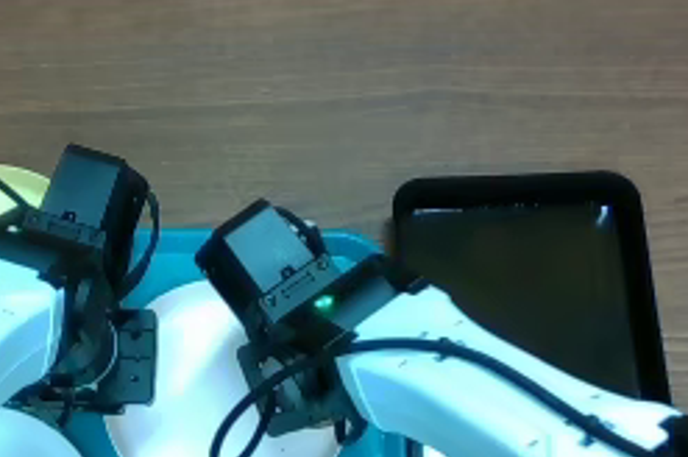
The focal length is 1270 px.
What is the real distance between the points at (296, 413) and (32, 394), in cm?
17.5
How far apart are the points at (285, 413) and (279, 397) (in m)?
0.012
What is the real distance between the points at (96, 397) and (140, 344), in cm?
4.6
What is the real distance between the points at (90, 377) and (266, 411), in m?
0.123
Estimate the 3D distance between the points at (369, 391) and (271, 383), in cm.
21.1
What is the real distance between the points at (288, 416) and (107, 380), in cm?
12.2
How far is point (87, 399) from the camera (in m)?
0.831
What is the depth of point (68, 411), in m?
0.840
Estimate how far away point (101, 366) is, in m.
0.796
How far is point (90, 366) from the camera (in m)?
0.781
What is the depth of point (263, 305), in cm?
71.6
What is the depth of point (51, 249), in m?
0.665
